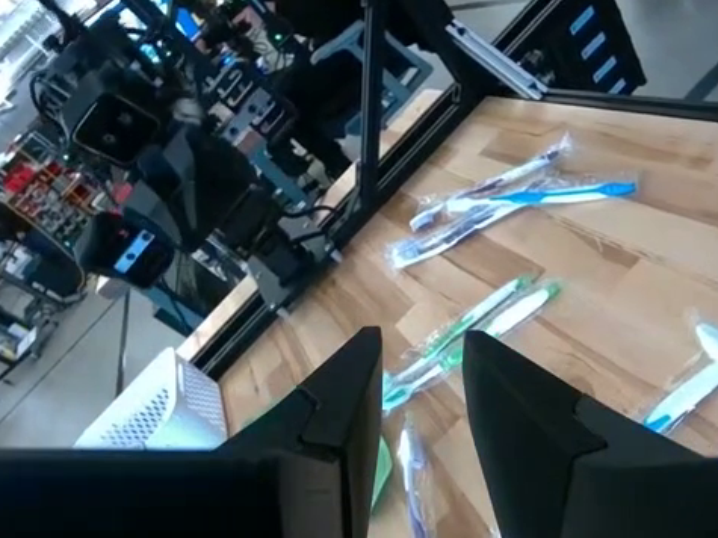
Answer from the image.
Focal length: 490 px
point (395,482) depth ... 15 inches
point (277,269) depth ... 26 inches
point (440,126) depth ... 27 inches
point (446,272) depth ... 20 inches
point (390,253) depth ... 24 inches
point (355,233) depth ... 27 inches
